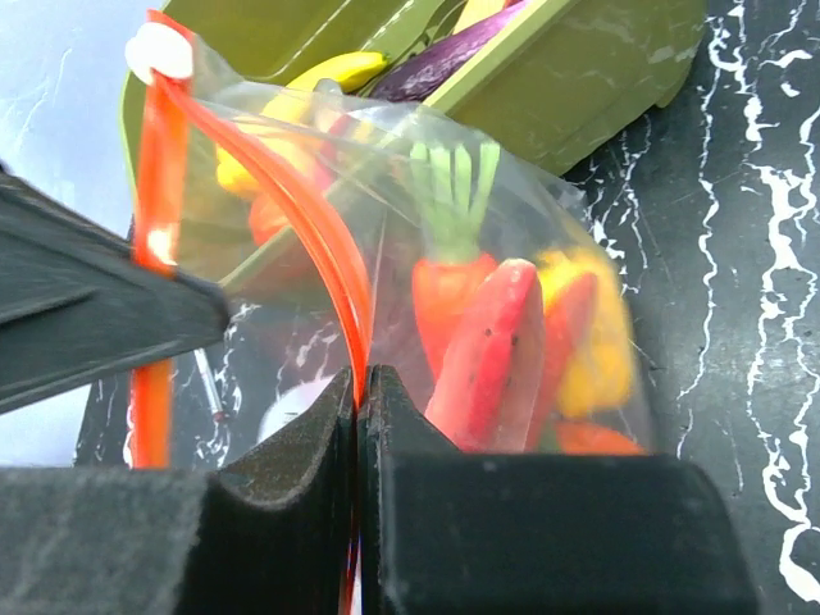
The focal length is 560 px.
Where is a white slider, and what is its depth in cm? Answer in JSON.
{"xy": [155, 50], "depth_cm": 14.8}
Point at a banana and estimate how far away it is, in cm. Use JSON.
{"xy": [356, 67], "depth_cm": 46.8}
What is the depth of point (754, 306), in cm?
30.8
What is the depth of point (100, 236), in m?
0.155
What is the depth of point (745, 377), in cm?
30.3
